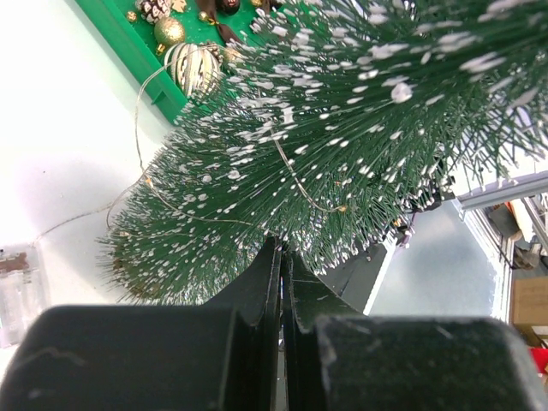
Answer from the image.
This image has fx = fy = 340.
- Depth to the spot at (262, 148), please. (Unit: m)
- 0.13 m
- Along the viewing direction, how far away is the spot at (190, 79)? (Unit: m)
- 0.37 m
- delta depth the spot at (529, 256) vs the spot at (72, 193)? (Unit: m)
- 1.02 m
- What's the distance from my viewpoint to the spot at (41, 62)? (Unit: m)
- 0.34 m
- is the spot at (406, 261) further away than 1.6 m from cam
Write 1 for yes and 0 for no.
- 0
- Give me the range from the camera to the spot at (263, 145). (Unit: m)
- 0.13 m
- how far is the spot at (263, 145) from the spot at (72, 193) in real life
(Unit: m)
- 0.28 m
